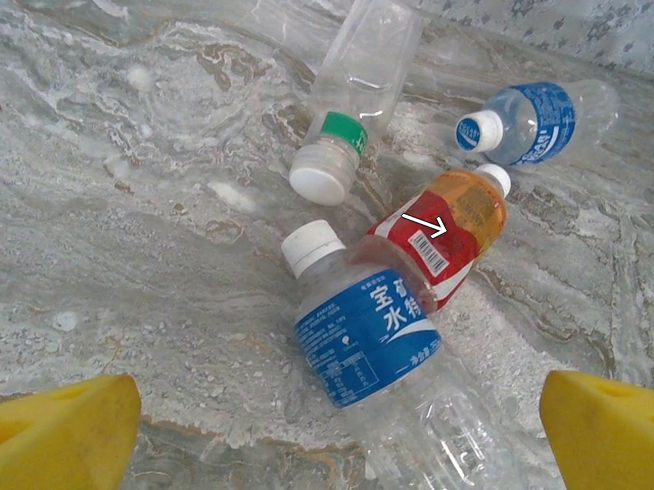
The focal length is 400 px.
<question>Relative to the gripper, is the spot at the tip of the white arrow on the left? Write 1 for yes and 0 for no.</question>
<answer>0</answer>
